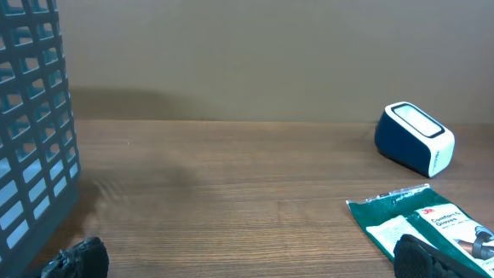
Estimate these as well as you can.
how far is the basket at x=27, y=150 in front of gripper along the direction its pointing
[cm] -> 16.5cm
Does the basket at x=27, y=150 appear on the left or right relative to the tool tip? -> left
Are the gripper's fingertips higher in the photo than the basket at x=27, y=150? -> no
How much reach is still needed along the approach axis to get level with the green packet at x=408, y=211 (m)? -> 0.218m
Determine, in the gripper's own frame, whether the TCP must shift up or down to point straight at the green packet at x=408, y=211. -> down
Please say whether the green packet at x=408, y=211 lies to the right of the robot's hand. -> yes
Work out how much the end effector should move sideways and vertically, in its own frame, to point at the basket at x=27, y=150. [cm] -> left 21.3cm, down 3.9cm
